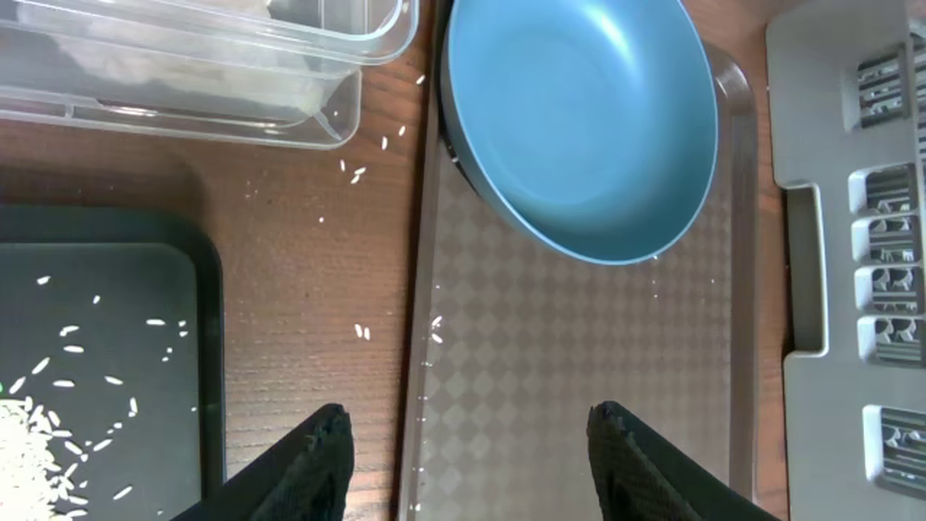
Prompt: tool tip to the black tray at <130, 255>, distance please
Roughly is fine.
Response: About 7 in from the black tray at <130, 255>.

